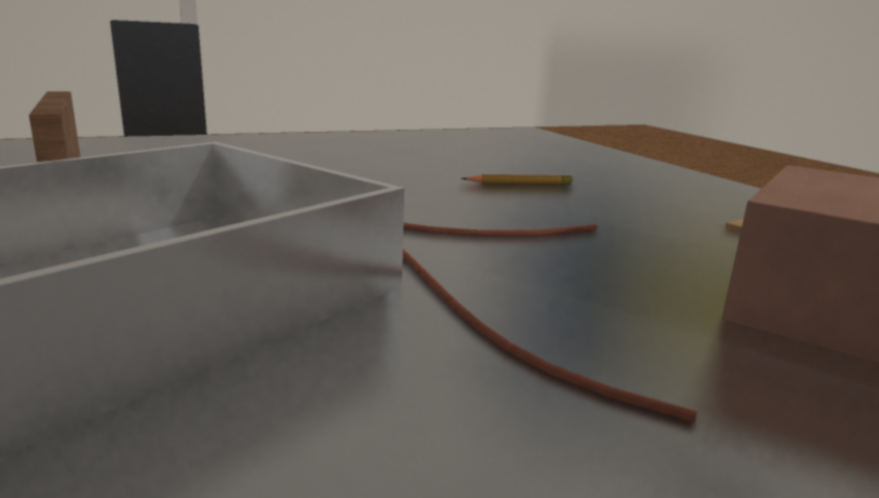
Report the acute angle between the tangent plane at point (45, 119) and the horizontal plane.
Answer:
88°
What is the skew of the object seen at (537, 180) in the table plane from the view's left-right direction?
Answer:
9°
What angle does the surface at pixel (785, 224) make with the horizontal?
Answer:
90°
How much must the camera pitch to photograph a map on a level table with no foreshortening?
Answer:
71°
